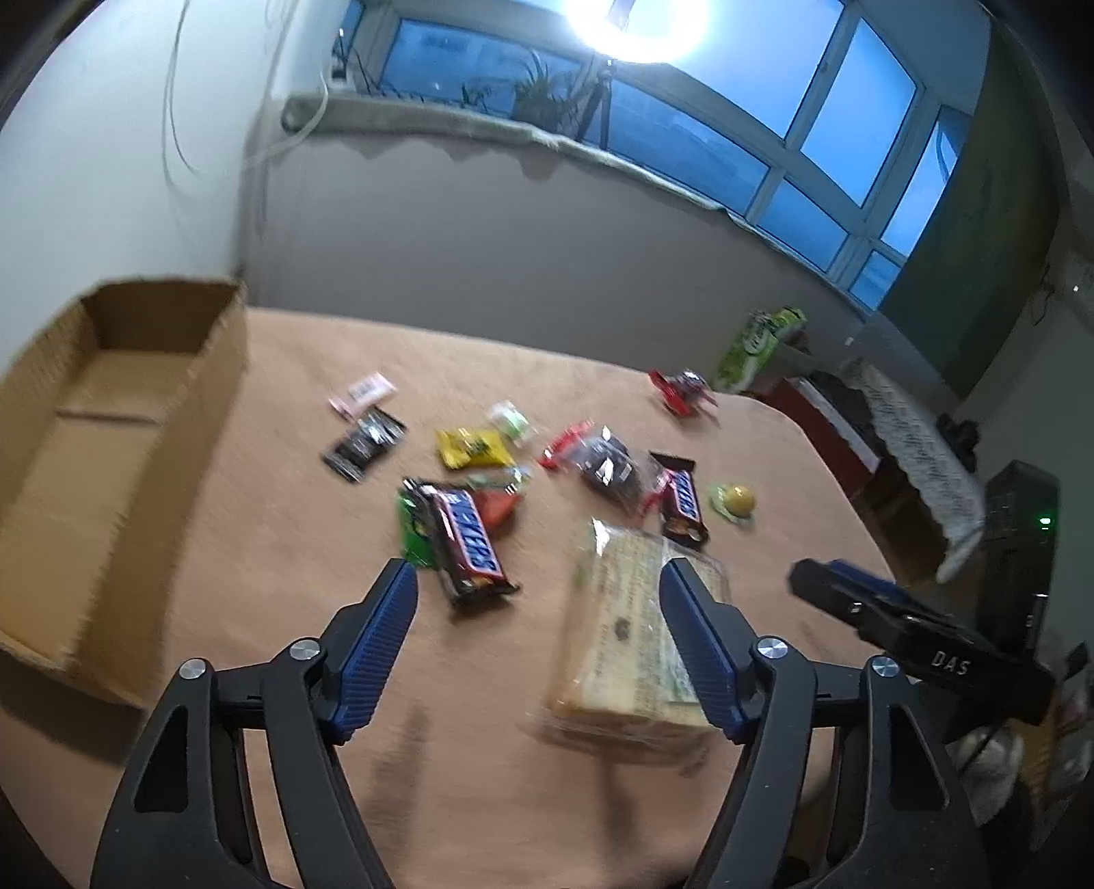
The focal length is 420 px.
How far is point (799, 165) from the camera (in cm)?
122.8
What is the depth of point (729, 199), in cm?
137.7
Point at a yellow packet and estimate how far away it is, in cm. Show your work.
Pixel: (461, 448)
Opposite edges: (438, 450), (505, 446)
Size in the image = sqrt((505 - 438)^2 + (450 - 446)^2) = 67 px
Physical size: about 4.5 cm
Distance = focal length * physical size / size in the image = 420 * 4.5 / 67 = 28.2 cm
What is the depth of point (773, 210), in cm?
140.3
